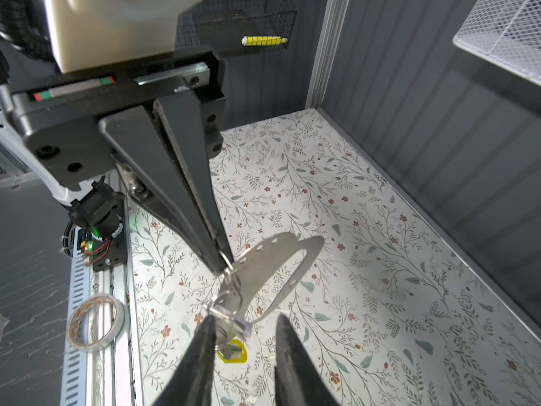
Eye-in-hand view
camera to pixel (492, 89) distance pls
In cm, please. 47.1 cm
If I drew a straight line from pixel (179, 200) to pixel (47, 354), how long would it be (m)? 0.527 m
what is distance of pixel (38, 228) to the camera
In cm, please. 51.1 cm
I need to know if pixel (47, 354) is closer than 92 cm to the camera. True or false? True
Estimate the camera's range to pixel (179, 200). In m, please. 0.098 m
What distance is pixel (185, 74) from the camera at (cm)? 11.7 cm
